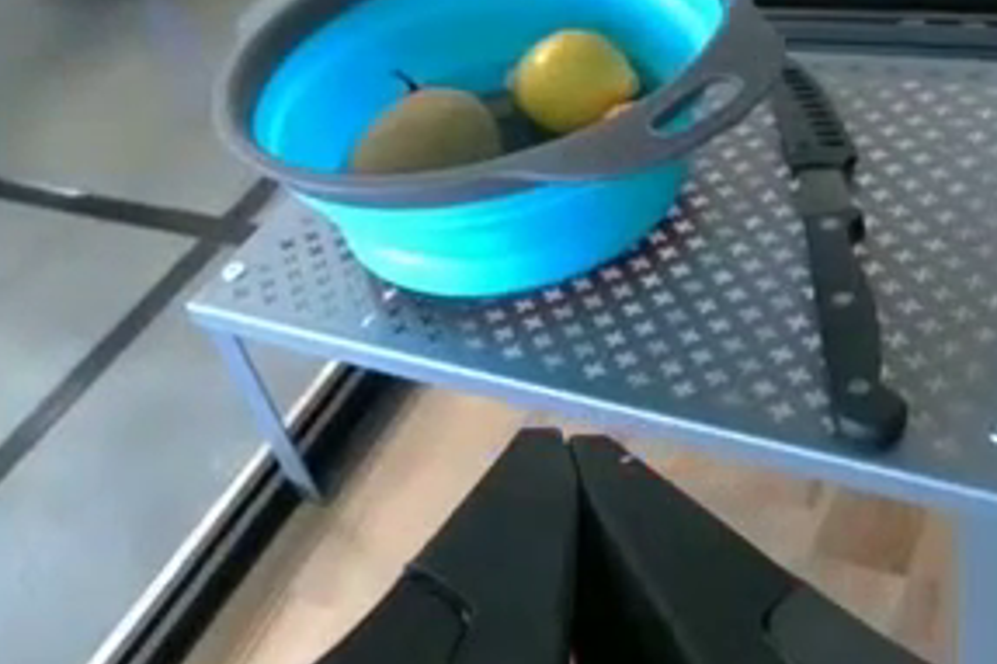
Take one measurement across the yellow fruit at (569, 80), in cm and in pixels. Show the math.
True size: about 4.8 cm
Opposite edges: (516, 107), (622, 54)
Size in pixels = sqrt((622 - 516)^2 + (107 - 54)^2) = 119 px
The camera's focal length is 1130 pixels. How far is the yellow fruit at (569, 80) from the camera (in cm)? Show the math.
Depth = focal length * true size / size in pixels = 1130 * 4.8 / 119 = 45.6 cm
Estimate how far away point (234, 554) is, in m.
0.526
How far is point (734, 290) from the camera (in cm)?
39.0
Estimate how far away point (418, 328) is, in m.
0.419
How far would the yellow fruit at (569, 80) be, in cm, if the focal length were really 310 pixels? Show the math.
Depth = focal length * true size / size in pixels = 310 * 4.8 / 119 = 12.5 cm
